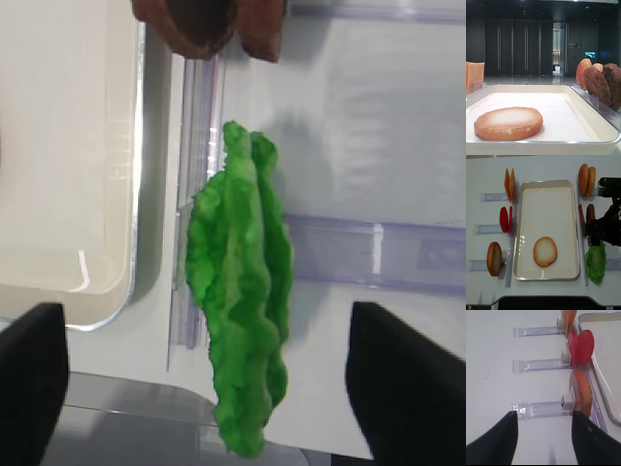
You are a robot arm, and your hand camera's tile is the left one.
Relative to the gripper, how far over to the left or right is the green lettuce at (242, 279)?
1.0 cm right.
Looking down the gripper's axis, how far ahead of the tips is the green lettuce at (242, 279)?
1.6 cm.
